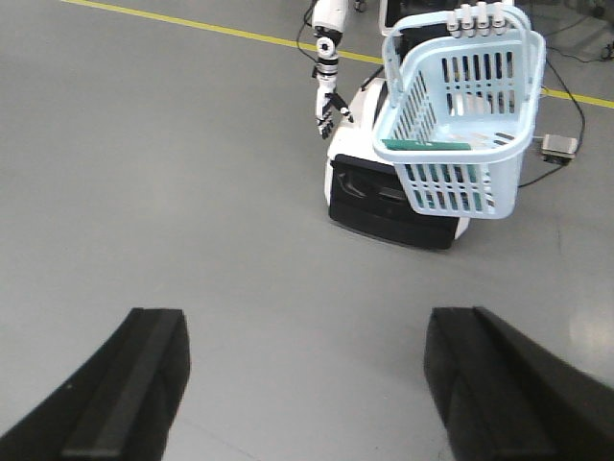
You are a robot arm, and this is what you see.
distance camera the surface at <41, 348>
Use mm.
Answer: Depth: 1243 millimeters.
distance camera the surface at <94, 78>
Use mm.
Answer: Depth: 2218 millimeters.
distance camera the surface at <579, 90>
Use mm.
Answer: Depth: 2155 millimeters.
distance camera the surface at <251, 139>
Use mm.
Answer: Depth: 1885 millimeters.
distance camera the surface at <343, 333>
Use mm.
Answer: Depth: 1272 millimeters.
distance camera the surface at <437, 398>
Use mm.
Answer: Depth: 124 millimeters.
